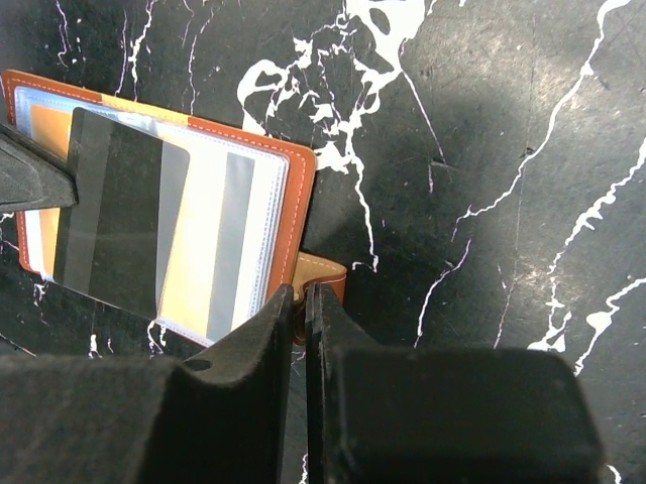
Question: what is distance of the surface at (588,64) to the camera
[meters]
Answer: Roughly 0.116 m.

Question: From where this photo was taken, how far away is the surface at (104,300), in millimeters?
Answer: Roughly 195 mm.

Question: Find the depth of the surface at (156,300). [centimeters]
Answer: Roughly 18.4 cm.

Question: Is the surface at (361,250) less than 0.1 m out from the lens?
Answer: No.

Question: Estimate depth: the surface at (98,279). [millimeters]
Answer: Roughly 191 mm.

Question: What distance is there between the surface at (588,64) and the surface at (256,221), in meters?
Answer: Roughly 0.121 m.

